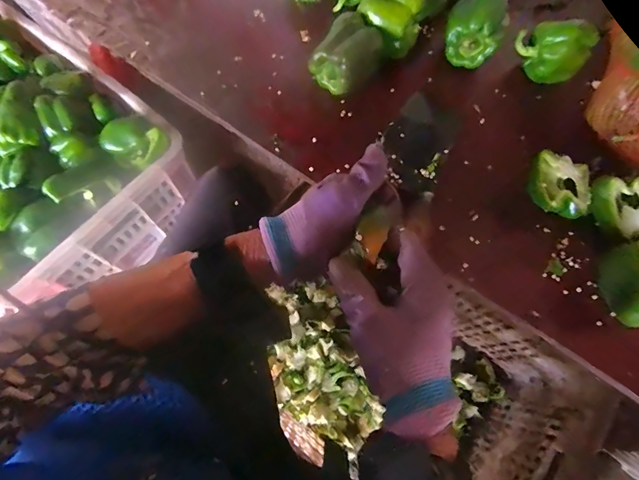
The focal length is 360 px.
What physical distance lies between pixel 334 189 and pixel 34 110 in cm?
55.6

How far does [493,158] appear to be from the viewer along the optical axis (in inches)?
16.84

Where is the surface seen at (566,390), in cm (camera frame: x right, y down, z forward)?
(37.4, 22.8, 55.0)

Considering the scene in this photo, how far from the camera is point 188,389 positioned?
0.33 m

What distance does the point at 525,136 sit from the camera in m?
0.45

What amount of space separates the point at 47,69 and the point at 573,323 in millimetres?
862

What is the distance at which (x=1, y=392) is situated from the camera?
209mm

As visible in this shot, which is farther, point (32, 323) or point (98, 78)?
point (98, 78)

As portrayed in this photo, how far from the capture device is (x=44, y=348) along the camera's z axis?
0.754ft

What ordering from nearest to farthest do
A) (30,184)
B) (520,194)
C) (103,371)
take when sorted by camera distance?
(103,371), (520,194), (30,184)

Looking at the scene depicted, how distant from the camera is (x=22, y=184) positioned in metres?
0.52

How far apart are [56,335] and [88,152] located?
16.32 inches

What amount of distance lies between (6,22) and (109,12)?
15.89 inches

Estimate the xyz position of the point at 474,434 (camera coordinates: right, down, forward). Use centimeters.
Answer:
(28.7, 36.0, 67.4)

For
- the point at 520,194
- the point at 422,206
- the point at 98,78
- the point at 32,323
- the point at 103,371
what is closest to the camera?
the point at 32,323

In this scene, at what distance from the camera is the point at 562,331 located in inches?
13.61

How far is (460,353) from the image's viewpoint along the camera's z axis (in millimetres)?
716

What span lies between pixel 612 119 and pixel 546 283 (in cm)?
20.8

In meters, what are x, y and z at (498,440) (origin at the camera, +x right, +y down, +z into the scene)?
(0.301, 0.337, 0.612)

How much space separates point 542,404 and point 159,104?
3.052 feet

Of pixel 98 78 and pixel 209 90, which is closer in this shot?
pixel 209 90

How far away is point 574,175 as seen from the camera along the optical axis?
38.7 cm

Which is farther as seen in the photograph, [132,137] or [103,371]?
[132,137]
